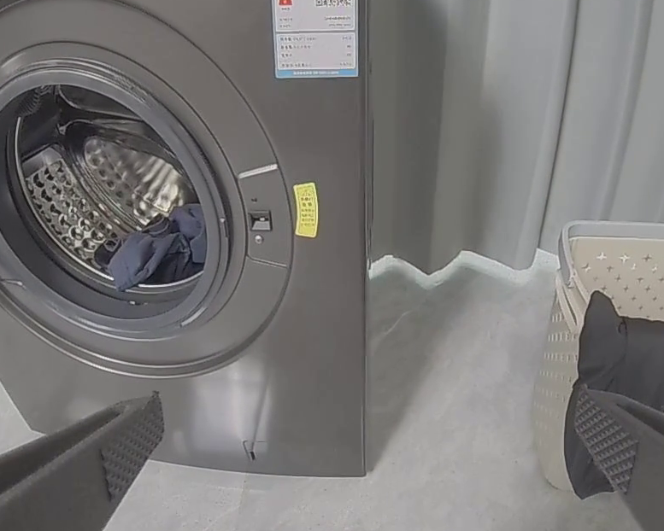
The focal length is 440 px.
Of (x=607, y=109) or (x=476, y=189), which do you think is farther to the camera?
(x=476, y=189)

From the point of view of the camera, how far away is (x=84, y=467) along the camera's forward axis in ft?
0.26

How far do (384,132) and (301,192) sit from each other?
23.33 inches

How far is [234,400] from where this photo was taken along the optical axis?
577 millimetres

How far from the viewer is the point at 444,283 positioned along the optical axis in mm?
1088

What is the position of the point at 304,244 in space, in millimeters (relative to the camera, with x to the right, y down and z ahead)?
(-26, -20, 426)

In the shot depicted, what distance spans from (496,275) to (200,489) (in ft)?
2.70

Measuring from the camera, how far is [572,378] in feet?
1.74

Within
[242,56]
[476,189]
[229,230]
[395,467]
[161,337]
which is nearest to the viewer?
[242,56]

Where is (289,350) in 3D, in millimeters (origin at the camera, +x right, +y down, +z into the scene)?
(-49, 97, 511)

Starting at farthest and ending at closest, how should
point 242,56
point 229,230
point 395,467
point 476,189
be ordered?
point 476,189 → point 395,467 → point 229,230 → point 242,56

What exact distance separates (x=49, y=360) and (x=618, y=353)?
0.71 metres

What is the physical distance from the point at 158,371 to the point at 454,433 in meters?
0.49

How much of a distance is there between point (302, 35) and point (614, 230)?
22.08 inches

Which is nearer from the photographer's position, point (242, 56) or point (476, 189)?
point (242, 56)

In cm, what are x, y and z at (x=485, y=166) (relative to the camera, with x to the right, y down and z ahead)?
(36.6, -22.8, 100.4)

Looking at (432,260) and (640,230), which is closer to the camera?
(640,230)

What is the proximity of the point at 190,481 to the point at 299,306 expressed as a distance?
424 millimetres

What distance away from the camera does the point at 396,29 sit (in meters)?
0.81

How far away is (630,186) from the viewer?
0.97 m

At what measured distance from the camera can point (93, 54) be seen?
0.35 metres

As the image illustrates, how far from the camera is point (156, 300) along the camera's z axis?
22.31 inches

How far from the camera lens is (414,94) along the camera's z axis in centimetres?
86.4
